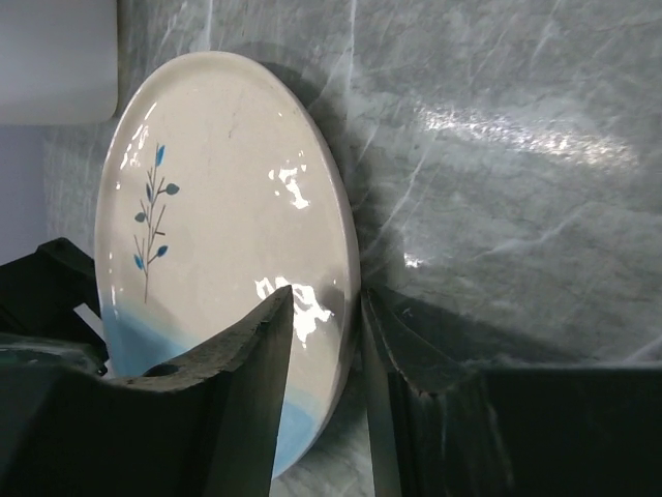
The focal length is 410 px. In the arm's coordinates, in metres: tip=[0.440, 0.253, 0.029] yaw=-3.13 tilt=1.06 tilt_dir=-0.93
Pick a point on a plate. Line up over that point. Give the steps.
Plate: at (223, 209)
Spot straight below the gripper: (336, 294)
Offset right in the image ≈ -0.078 m
Offset up in the image ≈ 0.031 m
Image right, in the arm's axes = (cos(yaw), sin(yaw)) = (cos(-3.13), sin(-3.13)) = (-1.000, -0.012)
Image up, in the arm's axes = (-sin(yaw), cos(yaw)) = (0.012, -1.000)
Move = offset right × image right + offset up × image up = -0.078 × (-1.000, -0.012) + 0.031 × (0.012, -1.000) = (0.078, -0.030) m
Goal = tip + move = (0.440, 0.253) + (0.078, -0.030) = (0.518, 0.223) m
Distance to move = √(0.078² + (-0.030)²) = 0.084 m
Already lined up (within 0.02 m)? 0.084 ≥ 0.02, so no
